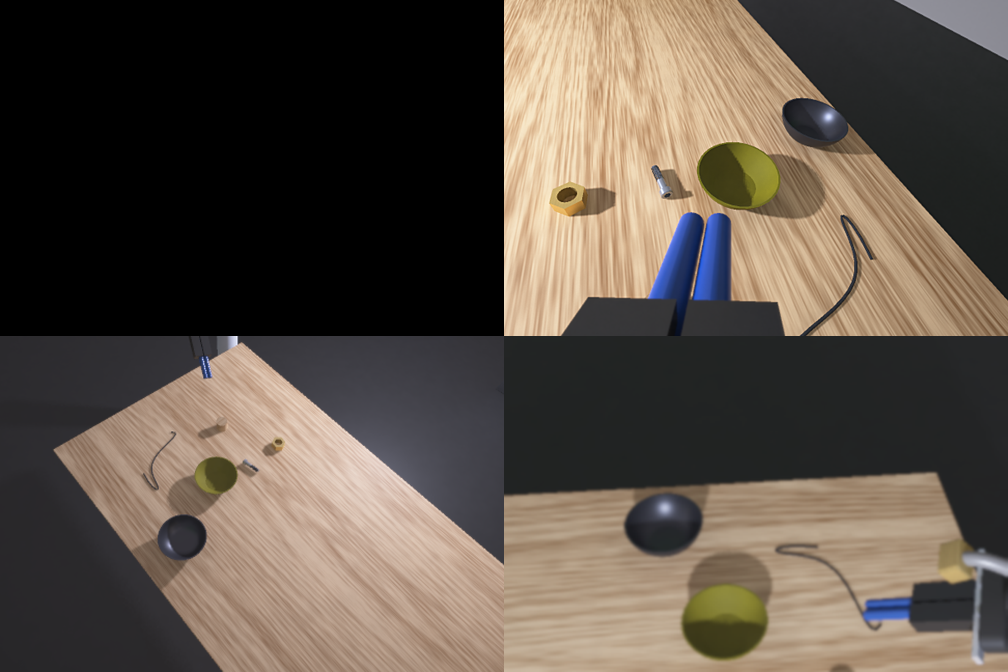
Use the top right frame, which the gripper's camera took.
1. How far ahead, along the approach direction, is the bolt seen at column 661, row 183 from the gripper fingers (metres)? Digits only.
0.252
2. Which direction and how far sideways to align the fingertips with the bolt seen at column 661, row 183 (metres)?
0.092 left
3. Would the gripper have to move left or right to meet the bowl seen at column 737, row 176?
right
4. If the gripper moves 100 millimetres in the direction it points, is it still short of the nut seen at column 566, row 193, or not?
yes
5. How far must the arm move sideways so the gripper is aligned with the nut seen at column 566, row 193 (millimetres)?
217 left
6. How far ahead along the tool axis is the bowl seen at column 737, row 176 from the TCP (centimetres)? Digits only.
30.0
